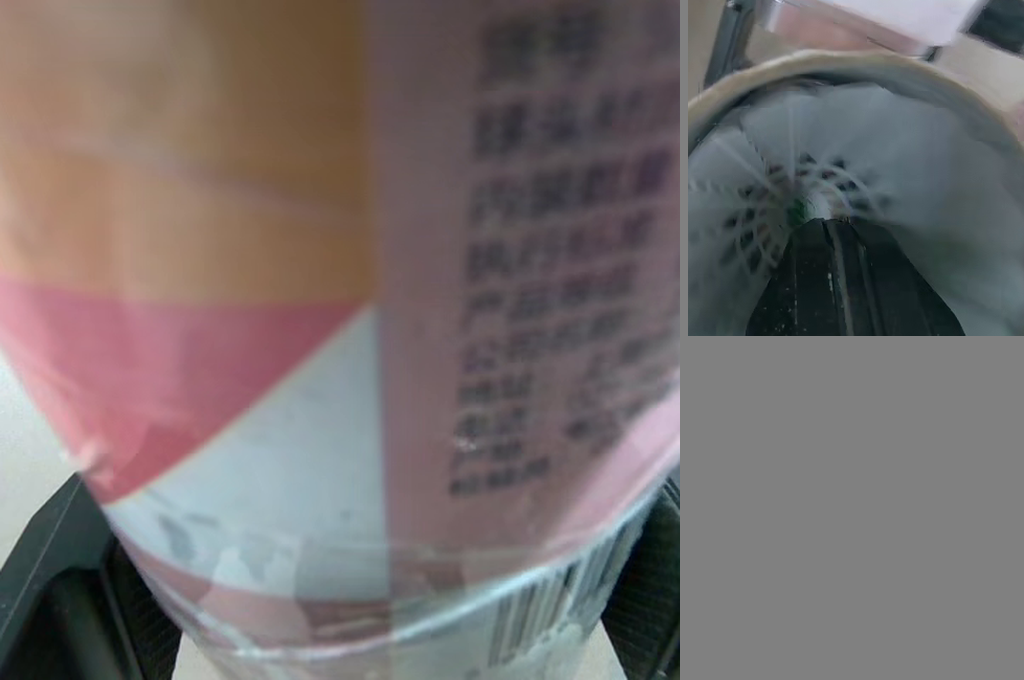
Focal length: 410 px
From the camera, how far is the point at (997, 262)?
8.4 centimeters
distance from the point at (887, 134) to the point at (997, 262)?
3.4 centimeters
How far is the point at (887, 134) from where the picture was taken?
9.3 centimeters
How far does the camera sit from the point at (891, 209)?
9.9 centimeters
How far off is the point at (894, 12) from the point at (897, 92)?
1.5 centimeters
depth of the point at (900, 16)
8.3 centimeters
